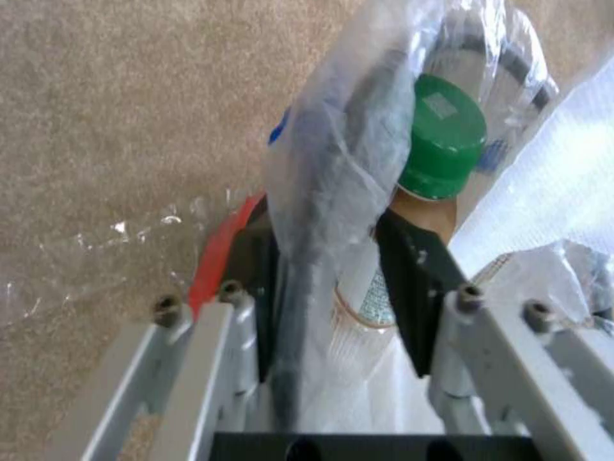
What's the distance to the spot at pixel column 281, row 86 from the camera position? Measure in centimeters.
39.8 centimeters.
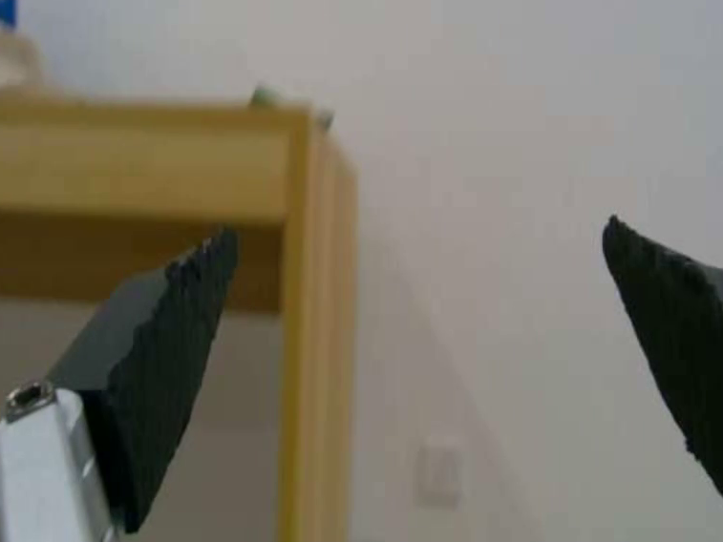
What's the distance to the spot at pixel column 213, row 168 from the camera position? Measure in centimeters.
50.7 centimeters.
